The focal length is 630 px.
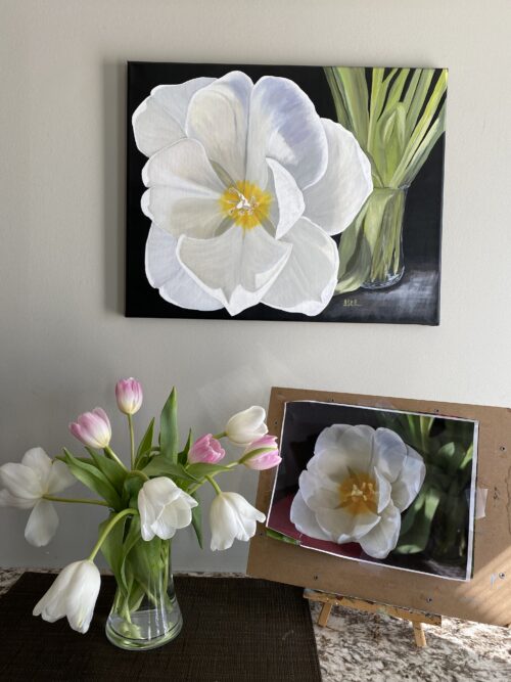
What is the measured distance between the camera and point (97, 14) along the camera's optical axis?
3.76ft

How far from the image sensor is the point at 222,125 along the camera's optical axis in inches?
44.6

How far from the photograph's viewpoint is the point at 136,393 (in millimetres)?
1018

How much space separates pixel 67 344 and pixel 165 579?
48 cm

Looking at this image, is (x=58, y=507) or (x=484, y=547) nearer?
(x=484, y=547)

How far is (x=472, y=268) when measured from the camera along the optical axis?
1171 millimetres

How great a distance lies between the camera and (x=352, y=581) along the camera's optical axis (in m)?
1.04

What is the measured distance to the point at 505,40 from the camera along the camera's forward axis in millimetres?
1134

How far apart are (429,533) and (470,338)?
374mm

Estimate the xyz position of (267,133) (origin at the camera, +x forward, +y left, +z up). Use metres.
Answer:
(1.13, -0.02, 0.37)

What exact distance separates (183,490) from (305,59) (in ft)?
2.59

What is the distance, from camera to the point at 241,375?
120cm

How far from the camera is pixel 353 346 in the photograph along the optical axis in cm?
119

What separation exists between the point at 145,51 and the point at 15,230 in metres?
0.41

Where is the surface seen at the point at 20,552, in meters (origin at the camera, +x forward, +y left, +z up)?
(1.23, 0.46, -0.42)

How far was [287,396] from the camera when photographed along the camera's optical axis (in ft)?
3.66

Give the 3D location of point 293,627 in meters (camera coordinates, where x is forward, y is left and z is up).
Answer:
(1.01, -0.06, -0.46)

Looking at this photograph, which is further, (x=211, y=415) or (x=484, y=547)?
(x=211, y=415)

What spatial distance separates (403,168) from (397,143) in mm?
45

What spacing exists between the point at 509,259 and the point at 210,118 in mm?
610
